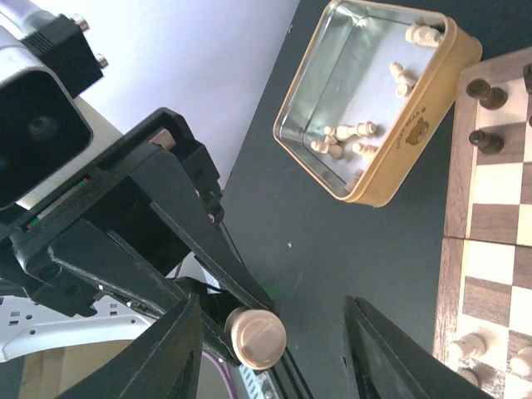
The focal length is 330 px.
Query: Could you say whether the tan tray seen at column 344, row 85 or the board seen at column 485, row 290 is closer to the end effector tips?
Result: board
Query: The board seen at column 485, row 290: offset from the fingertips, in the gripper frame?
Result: 15.9 cm to the right / 9.1 cm down / 11.6 cm forward
